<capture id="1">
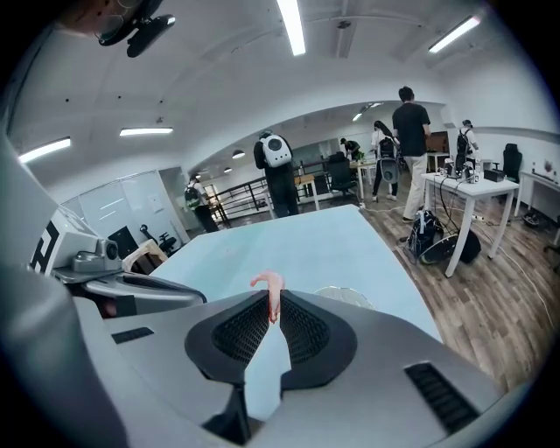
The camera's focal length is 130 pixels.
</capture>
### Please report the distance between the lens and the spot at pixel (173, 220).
3.02 m

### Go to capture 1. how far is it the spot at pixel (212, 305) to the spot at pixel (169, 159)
4.47 m

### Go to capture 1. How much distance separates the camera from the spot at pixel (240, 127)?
2.63 m

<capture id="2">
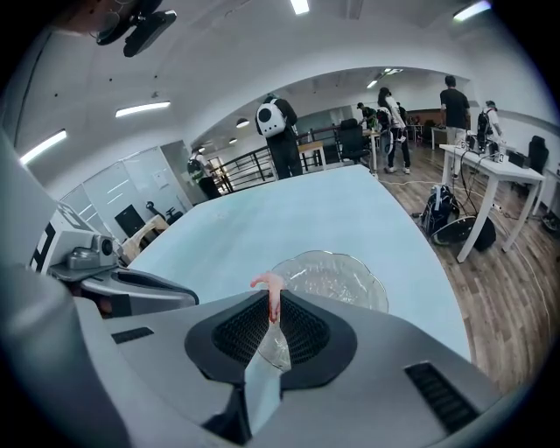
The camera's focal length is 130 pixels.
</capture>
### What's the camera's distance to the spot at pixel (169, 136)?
2.50 m

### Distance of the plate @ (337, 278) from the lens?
0.16 m

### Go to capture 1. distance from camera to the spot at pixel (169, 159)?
2.80 m

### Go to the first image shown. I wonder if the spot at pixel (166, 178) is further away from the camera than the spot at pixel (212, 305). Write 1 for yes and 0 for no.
1

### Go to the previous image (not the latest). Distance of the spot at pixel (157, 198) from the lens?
2.63 m

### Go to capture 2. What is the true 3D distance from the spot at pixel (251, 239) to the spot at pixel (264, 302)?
0.24 m

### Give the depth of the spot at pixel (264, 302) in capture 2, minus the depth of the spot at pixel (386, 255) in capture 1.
-0.20 m

